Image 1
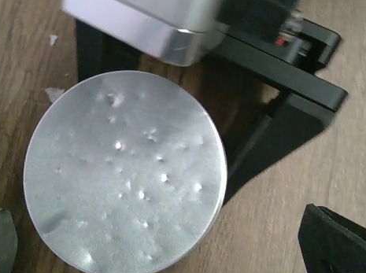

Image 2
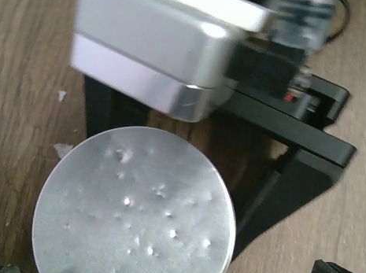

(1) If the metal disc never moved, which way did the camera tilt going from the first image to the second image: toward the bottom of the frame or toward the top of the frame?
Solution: Toward the top of the frame
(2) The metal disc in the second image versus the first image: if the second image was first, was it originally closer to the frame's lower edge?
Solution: Yes
